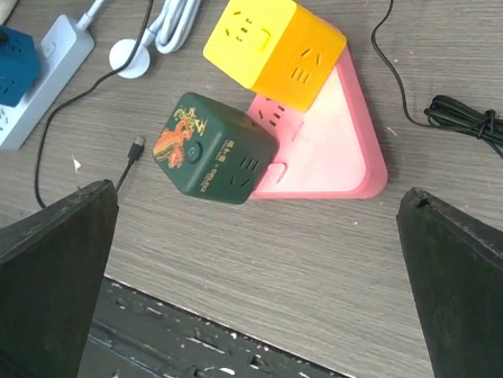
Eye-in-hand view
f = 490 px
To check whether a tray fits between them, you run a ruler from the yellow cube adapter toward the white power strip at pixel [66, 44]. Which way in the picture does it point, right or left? Left.
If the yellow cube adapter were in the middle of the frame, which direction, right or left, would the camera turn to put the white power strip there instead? Left.
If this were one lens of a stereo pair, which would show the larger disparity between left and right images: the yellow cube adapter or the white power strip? The yellow cube adapter.
